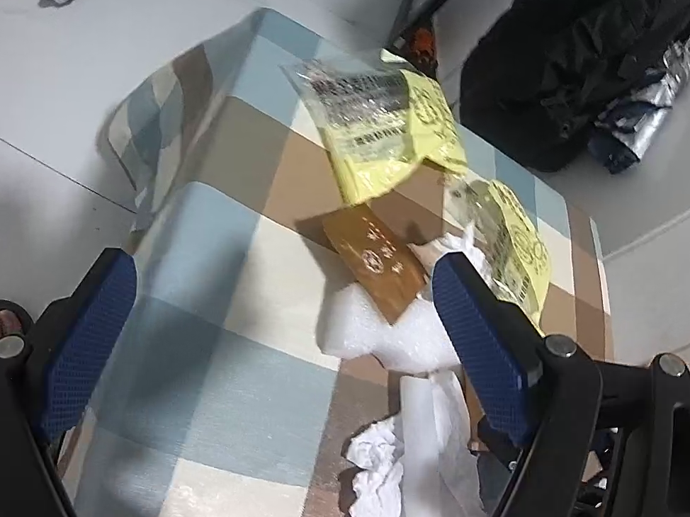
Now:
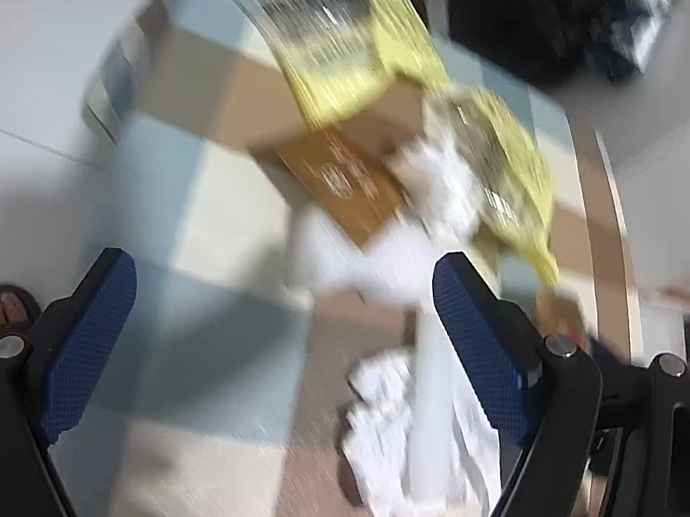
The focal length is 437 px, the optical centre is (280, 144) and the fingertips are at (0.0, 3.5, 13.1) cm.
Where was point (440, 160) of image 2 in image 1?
[459, 243]
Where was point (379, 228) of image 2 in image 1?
[405, 307]
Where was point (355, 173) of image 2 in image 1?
[386, 253]
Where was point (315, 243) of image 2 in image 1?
[347, 312]
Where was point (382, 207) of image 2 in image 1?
[406, 284]
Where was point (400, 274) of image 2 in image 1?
[417, 343]
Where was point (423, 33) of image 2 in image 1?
[449, 121]
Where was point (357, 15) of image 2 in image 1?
[395, 101]
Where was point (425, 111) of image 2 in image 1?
[445, 194]
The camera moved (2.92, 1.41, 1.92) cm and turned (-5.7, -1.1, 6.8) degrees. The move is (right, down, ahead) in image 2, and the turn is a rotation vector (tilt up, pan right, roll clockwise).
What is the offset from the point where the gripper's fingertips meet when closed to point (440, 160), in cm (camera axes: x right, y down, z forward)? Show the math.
Same point in image 1: (459, 243)
Lens distortion: too large to triangulate
Estimated depth: about 19.1 cm
Right of the camera: about 7.4 cm
Down from the camera: about 0.7 cm
From the fingertips = (right, down, depth) - fingertips = (7.4, 0.7, 19.1) - (0.0, 3.5, 13.1) = (7.4, -2.8, 6.0) cm
Would the fingertips close on that exact spot? no
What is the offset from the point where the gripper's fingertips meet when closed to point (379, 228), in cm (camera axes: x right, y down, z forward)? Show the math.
Same point in image 1: (405, 307)
Lens distortion: too large to triangulate
Estimated depth: about 18.7 cm
Right of the camera: about 4.4 cm
Down from the camera: about 3.7 cm
From the fingertips = (right, down, depth) - fingertips = (4.4, 3.7, 18.7) - (0.0, 3.5, 13.1) = (4.4, 0.2, 5.6) cm
Would the fingertips close on that exact spot? no
